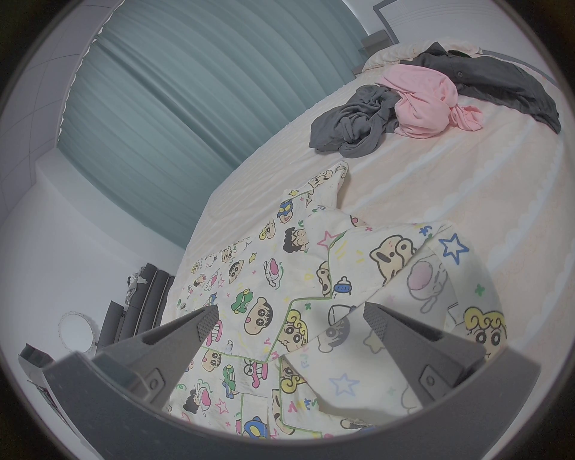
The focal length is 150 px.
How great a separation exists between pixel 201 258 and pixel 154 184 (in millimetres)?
1643

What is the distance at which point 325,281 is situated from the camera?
0.539ft

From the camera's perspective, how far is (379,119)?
8.75 inches

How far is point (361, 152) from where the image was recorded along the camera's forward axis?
0.252 meters

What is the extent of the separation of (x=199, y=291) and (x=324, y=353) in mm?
367

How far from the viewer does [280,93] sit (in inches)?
40.53

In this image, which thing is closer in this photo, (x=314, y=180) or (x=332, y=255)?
(x=332, y=255)

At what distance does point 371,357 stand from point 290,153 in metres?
0.564

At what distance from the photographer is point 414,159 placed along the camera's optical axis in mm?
176

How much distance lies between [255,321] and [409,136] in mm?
391

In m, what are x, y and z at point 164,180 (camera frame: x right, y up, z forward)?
(-1.369, 0.562, 1.404)

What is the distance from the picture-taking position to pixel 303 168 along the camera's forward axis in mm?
377

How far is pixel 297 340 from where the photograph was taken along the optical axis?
0.484 feet

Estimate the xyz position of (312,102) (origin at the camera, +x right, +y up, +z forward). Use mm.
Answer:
(218, 1107, 1098)

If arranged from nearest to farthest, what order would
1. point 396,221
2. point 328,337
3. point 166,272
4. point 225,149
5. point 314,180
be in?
point 328,337
point 396,221
point 314,180
point 225,149
point 166,272

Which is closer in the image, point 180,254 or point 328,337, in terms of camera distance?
point 328,337

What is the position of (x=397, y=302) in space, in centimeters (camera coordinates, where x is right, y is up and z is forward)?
(9.9, -6.4, 11.3)

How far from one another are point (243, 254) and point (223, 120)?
1.363m

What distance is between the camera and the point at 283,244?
0.246m

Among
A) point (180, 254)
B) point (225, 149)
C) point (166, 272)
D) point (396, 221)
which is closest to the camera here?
point (396, 221)

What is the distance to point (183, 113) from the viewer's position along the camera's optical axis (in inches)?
39.42

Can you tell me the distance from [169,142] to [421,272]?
6.117 ft

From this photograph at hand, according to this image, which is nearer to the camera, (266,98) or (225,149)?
(266,98)
